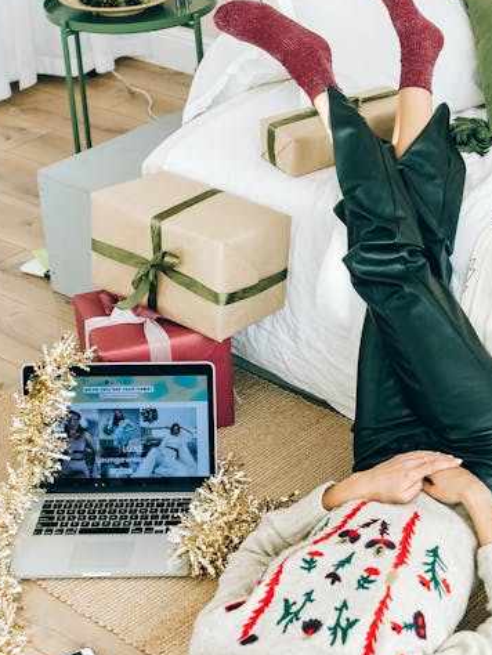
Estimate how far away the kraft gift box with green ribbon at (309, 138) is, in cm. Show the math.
Endpoints: (261, 154), (395, 121)
Physical span ≈ 26.4 cm
Apparent span = √((395 - 261)² + (154 - 121)²) = 138 px
Focal length ≈ 1290 px
Distance = focal length × physical span / apparent span = 1290 × 26.4 / 138 = 246.8 cm
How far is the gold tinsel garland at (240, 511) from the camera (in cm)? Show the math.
Endpoints: (206, 579), (293, 493)
Physical span ≈ 20.0 cm
Apparent span = √((293 - 206)² + (579 - 493)²) = 122 px
Distance = focal length × physical span / apparent span = 1290 × 20.0 / 122 = 211.5 cm
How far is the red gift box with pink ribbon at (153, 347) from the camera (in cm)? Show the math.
Endpoints: (72, 303), (233, 390)
Physical span ≈ 33.6 cm
Apparent span = √((233 - 72)² + (390 - 303)²) = 183 px
Distance = focal length × physical span / apparent span = 1290 × 33.6 / 183 = 236.9 cm
